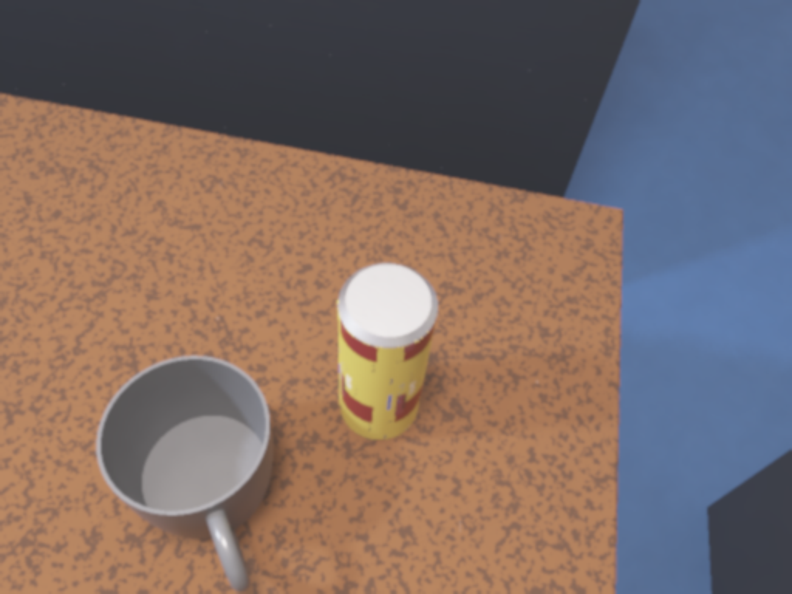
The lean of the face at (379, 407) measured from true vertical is 0 deg.
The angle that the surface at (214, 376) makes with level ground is 88 deg.
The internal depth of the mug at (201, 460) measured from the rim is 2.7 in.
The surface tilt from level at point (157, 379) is 89 deg.
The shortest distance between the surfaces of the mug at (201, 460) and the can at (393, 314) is 1.9 in.
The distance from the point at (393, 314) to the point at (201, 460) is 6.8 in.
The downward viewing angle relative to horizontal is 57 deg.
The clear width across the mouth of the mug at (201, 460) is 3.5 in.
